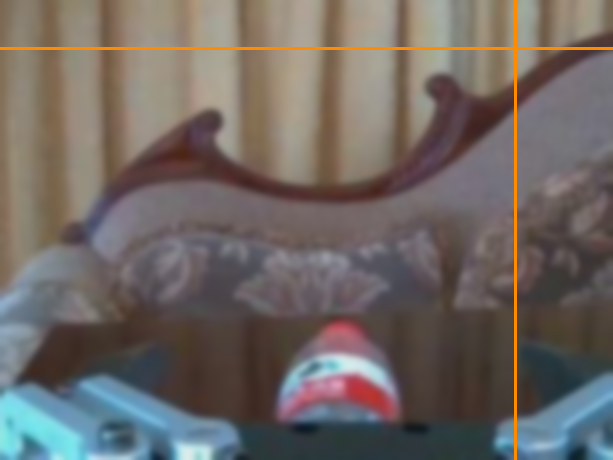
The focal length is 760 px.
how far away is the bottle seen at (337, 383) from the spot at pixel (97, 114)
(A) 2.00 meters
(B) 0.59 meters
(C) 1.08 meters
A
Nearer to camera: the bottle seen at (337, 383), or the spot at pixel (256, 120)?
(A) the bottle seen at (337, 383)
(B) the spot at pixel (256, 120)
A
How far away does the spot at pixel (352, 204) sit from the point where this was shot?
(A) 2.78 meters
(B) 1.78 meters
B
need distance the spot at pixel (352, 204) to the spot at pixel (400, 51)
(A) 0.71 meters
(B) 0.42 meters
A
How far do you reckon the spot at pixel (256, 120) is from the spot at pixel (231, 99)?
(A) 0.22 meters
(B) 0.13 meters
B
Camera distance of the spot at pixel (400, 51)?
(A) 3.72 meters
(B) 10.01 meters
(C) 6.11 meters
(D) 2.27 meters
D
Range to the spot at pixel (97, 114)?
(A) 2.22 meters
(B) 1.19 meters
A
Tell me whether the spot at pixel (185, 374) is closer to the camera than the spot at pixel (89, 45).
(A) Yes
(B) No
A
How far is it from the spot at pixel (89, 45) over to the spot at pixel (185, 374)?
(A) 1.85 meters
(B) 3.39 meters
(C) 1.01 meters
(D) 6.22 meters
A
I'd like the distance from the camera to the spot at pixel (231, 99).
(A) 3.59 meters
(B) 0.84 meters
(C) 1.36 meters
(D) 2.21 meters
D
